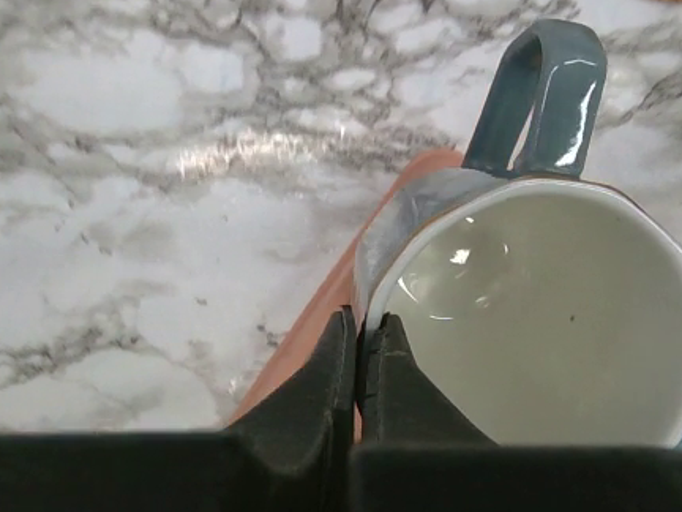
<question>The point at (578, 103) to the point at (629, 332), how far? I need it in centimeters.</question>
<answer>6.0 centimeters.</answer>
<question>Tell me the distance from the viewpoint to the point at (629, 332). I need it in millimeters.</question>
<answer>152 millimeters.</answer>
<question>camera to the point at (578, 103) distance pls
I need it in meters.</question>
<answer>0.135 meters.</answer>
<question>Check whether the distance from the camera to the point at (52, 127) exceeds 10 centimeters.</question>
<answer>Yep.</answer>
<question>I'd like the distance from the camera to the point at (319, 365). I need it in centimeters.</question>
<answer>10.8 centimeters.</answer>
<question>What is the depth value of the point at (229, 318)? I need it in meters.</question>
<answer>0.325 meters.</answer>
